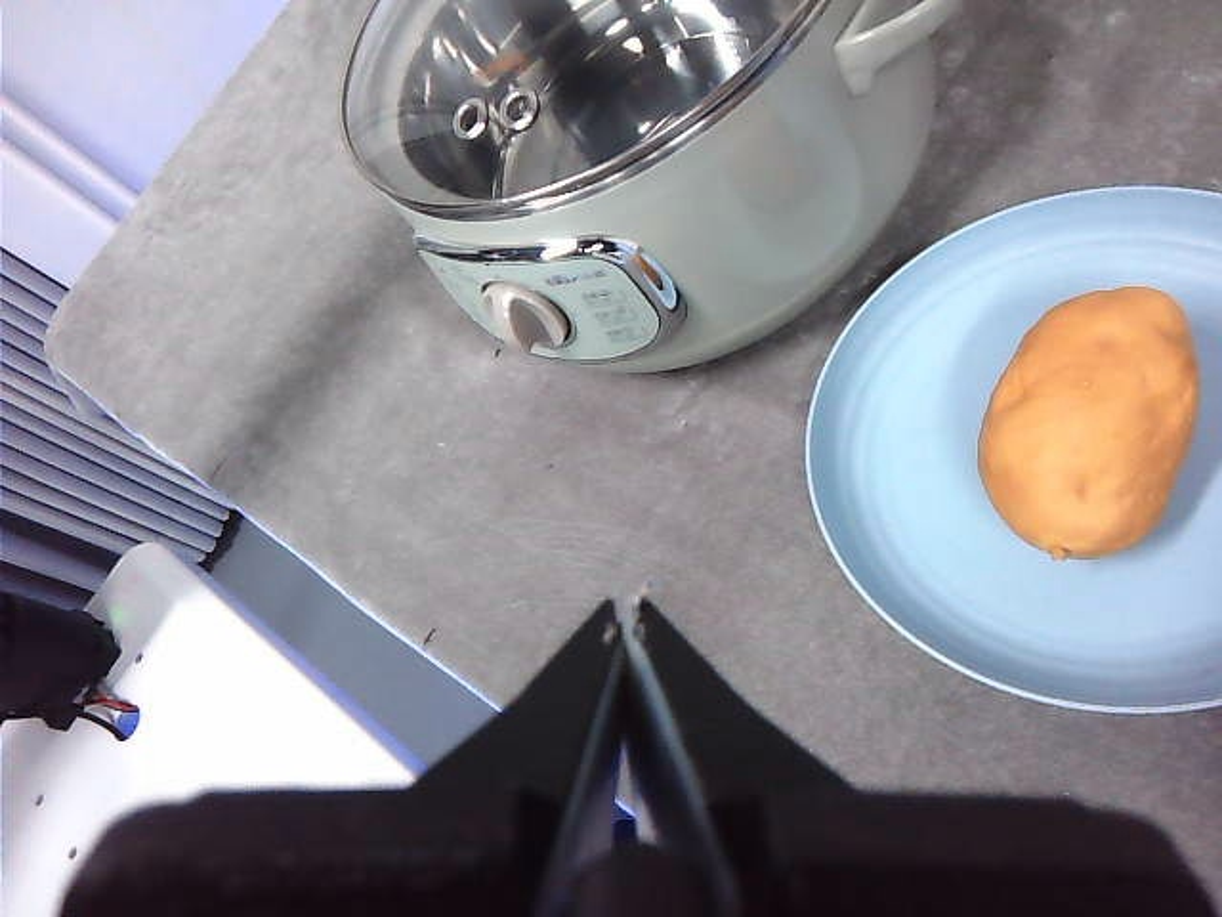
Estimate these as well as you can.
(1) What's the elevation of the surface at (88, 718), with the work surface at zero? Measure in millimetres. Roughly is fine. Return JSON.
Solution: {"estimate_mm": 15}
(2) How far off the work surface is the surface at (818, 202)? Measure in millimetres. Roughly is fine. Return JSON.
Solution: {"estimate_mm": 71}
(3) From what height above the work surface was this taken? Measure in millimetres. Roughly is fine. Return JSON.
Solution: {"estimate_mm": 330}
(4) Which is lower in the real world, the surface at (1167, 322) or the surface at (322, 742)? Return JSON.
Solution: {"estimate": "surface at (322, 742)"}
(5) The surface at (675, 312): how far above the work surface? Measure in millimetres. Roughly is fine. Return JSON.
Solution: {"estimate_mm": 70}
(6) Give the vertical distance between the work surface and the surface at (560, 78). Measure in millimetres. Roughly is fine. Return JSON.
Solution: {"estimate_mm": 64}
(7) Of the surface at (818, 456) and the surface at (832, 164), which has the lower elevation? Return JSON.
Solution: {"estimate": "surface at (818, 456)"}
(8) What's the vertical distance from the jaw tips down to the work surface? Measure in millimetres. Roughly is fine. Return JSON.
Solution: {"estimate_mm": 212}
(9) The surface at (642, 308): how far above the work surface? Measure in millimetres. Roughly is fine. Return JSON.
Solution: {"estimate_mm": 80}
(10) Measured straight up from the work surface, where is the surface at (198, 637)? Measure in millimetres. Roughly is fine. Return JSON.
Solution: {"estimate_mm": 0}
